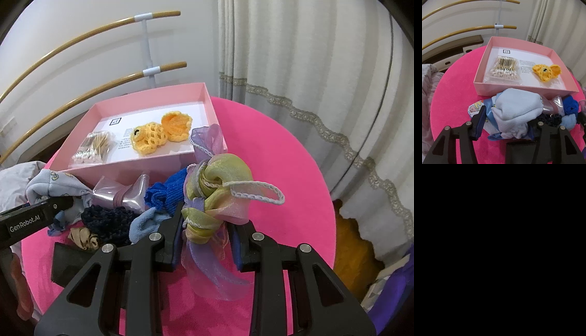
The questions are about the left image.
How far is pixel (249, 73) from where the picture was taken?
(A) 582.8 centimetres (B) 109.8 centimetres (C) 191.5 centimetres (D) 334.1 centimetres
B
I need the depth offset of pixel (165, 90) relative to the organza bow at (220, 186), please.
(A) 45.6 centimetres (B) 25.6 centimetres
B
Pixel (186, 155) is further than pixel (270, 250) by how much?
(A) 10.5 centimetres (B) 6.3 centimetres
A
Depth reading at pixel (257, 165)?
(A) 21.7 centimetres (B) 3.3 centimetres (C) 11.6 centimetres (D) 6.2 centimetres
A
Does the gap between the lens and pixel (187, 285) exceed 28 centimetres?
(A) Yes (B) No
B
From the camera, how far is pixel (191, 299)?
(A) 10.8 centimetres (B) 19.6 centimetres
A
